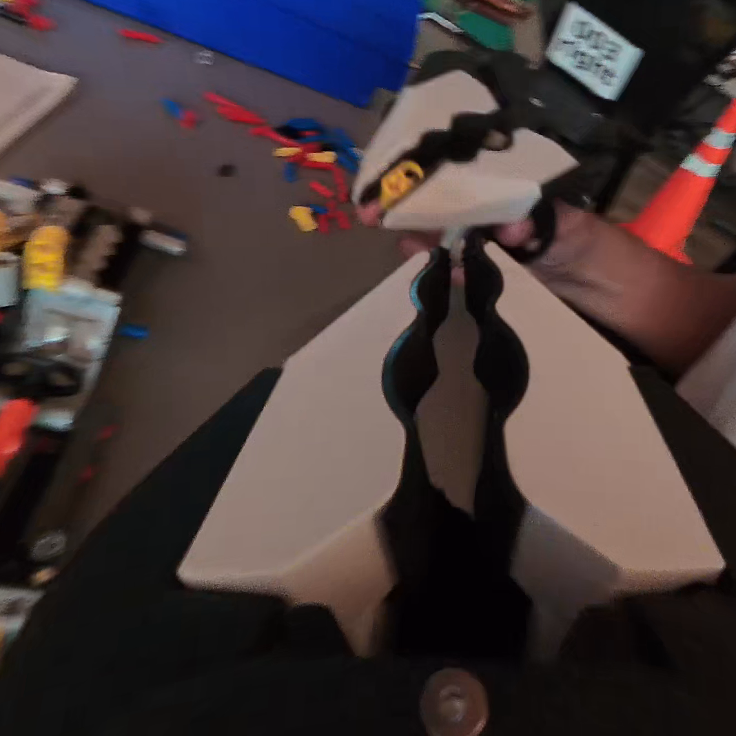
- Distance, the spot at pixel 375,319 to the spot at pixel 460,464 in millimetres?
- 174 mm
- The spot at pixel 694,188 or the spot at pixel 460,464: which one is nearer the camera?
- the spot at pixel 460,464
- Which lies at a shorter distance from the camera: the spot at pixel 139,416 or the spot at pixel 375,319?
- the spot at pixel 375,319
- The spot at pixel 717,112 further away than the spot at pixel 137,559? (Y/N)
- Y
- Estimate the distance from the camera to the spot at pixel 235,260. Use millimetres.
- 298 mm
